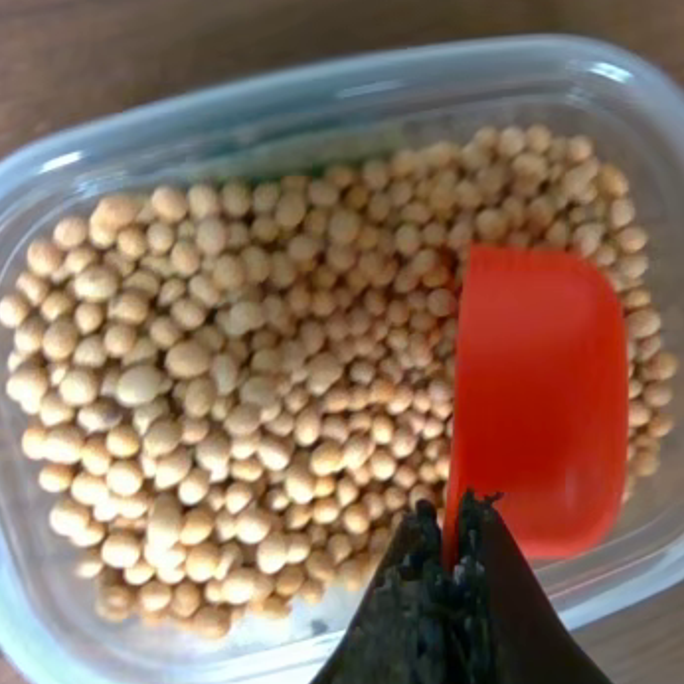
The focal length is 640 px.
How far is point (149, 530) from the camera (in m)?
0.128
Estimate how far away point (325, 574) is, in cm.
14.0
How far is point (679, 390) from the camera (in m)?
0.149
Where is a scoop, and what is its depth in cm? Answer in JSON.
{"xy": [542, 348], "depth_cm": 11.2}
